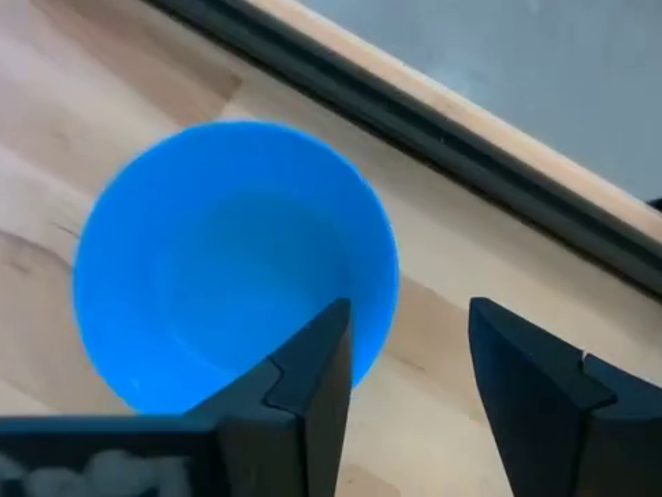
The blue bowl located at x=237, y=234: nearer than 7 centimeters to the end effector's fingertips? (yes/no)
no
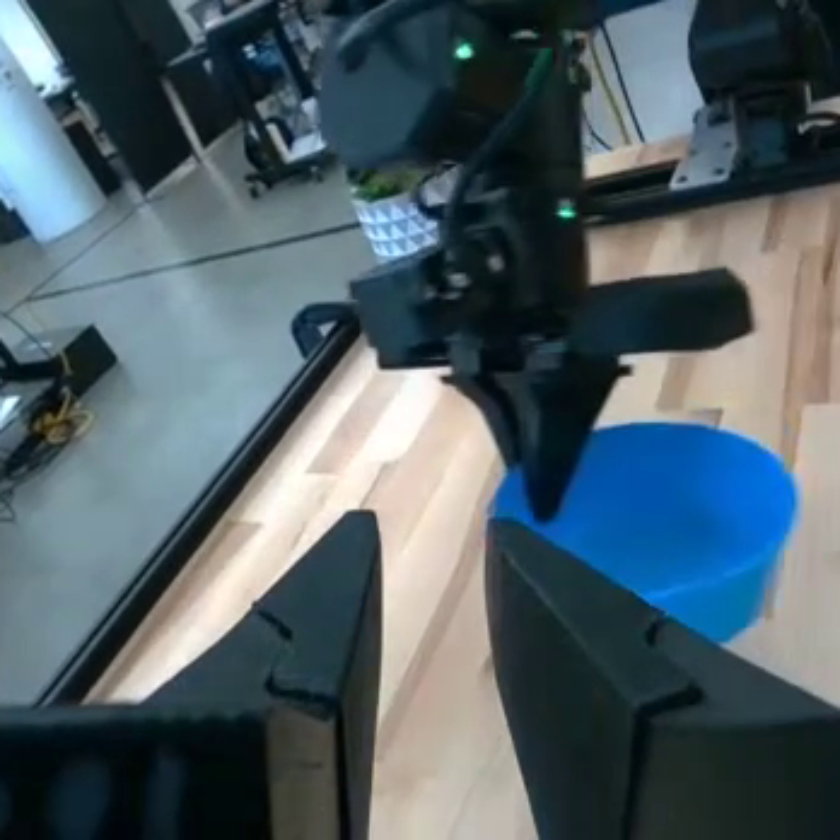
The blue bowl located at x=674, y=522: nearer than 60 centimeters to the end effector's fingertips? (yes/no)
yes
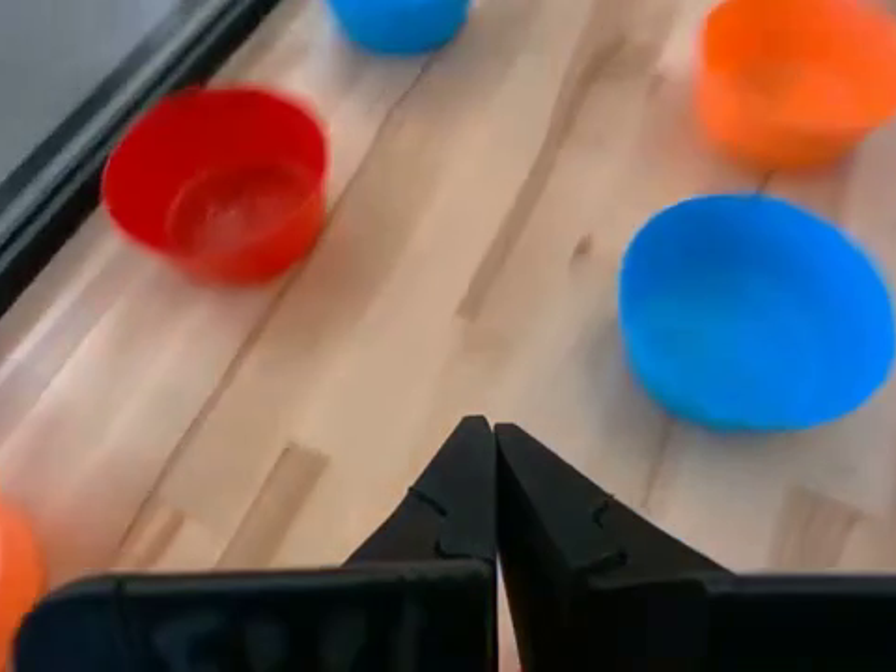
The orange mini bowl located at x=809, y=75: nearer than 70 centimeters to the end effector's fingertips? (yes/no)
yes
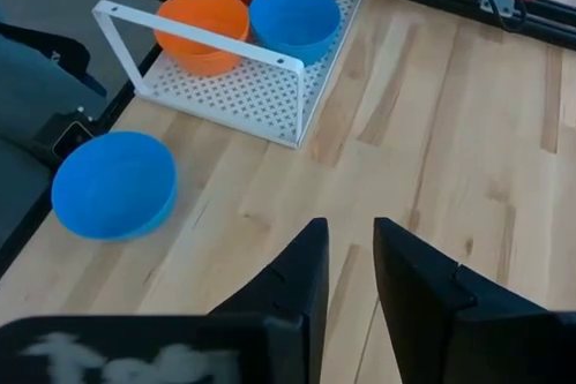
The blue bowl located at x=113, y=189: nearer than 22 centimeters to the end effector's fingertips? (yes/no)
no
